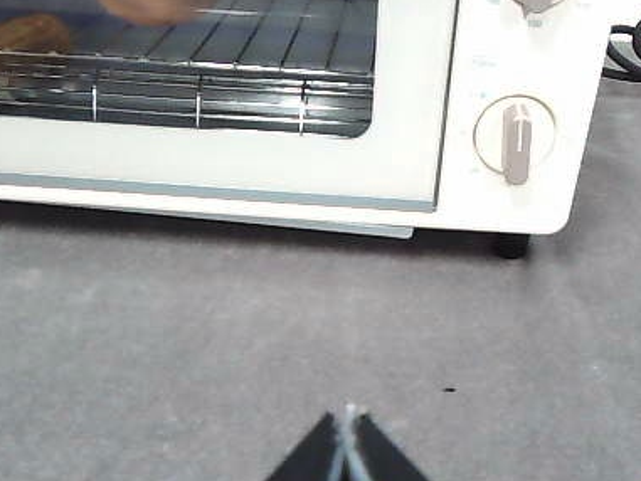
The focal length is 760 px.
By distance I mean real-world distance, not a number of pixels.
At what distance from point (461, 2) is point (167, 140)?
15.1 centimetres

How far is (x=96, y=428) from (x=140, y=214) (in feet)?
0.545

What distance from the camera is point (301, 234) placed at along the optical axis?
417 millimetres

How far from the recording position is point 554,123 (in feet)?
1.114

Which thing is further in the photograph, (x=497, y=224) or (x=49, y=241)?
(x=49, y=241)

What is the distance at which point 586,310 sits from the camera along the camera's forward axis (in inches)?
14.39

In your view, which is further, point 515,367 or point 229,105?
point 229,105

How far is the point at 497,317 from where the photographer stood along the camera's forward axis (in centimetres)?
35.8

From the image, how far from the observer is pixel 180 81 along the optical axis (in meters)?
0.356

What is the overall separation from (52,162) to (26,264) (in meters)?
0.053

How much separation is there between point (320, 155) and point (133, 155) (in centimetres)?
9.1

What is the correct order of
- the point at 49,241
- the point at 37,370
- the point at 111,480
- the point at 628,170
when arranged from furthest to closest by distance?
the point at 628,170, the point at 49,241, the point at 37,370, the point at 111,480

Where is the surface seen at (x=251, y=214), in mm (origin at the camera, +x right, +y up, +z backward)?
(-34, 13, -379)

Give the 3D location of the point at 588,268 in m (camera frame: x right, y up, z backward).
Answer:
(0.142, -0.015, -0.398)

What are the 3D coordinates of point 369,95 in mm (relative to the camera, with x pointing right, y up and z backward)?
(22, 66, -347)

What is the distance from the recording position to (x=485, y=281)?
384 millimetres

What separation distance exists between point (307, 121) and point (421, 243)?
10.1 cm

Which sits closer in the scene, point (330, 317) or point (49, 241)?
point (330, 317)

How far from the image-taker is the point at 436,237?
42.0cm

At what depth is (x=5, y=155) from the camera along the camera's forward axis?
383mm

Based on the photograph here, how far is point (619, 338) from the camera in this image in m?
0.346

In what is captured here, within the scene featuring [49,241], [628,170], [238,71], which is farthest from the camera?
[628,170]

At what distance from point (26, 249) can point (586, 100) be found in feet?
0.928
